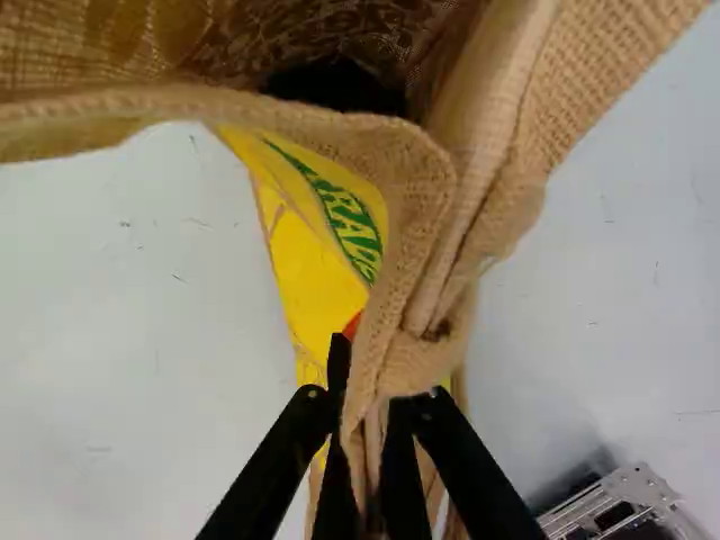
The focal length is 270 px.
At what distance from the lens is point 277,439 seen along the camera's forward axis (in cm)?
10.5

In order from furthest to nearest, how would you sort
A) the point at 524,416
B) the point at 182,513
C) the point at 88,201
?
1. the point at 182,513
2. the point at 524,416
3. the point at 88,201

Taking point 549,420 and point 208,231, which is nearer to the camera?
point 208,231

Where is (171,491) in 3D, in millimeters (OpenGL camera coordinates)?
(-330, -354, -443)

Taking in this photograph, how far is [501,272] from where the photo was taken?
0.355 m

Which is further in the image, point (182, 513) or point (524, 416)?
point (182, 513)

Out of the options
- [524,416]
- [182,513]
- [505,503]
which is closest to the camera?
[505,503]

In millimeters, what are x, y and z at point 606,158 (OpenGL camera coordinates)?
(285, 146, -317)

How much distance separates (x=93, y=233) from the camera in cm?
34.7

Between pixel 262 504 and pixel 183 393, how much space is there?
15.89 inches

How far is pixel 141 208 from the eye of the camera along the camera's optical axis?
33.8cm

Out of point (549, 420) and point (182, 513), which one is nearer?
point (549, 420)

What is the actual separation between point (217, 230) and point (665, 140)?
0.549m

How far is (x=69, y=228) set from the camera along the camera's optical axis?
347mm

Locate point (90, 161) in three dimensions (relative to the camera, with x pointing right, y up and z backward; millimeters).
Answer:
(-343, 146, -326)

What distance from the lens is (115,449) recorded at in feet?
1.404

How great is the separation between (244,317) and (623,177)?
1.677 feet

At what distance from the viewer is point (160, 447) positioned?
0.422 m

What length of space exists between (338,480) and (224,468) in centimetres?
46.6

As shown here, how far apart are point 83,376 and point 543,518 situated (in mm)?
728

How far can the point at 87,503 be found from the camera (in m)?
0.461

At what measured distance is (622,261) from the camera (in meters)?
0.348

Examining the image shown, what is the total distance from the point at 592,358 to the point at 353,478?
436mm
